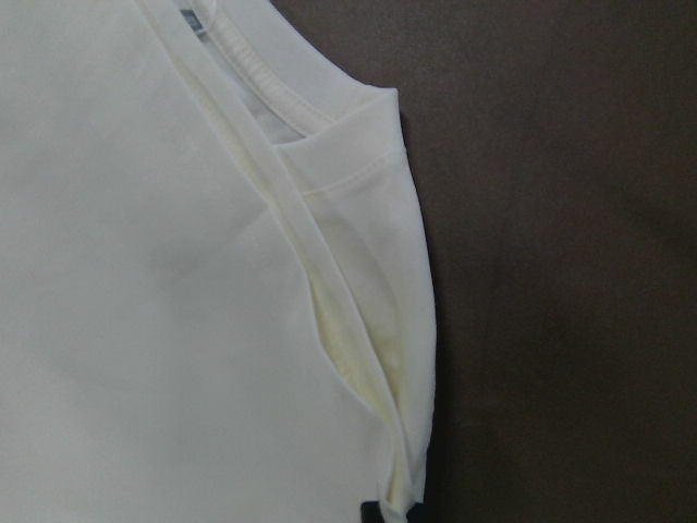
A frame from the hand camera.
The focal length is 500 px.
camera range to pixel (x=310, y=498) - 171 millimeters
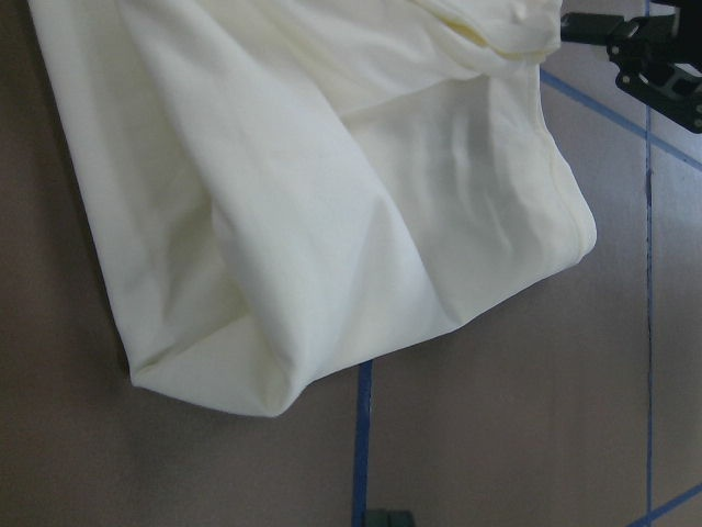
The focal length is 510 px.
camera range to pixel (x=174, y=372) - 208 millimeters
